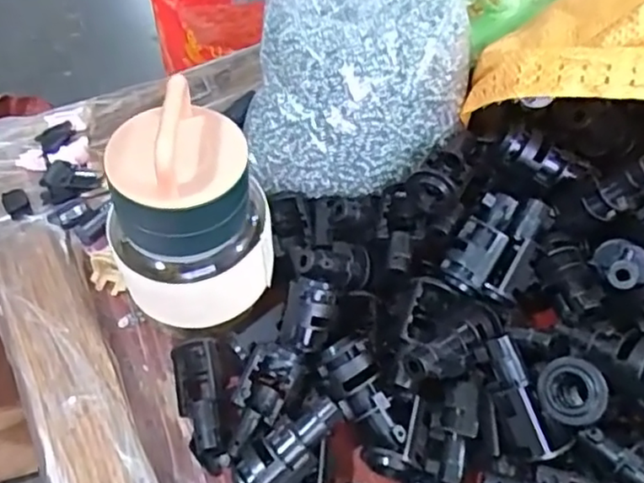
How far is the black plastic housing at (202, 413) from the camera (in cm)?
30.7
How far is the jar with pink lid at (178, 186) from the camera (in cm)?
29.2
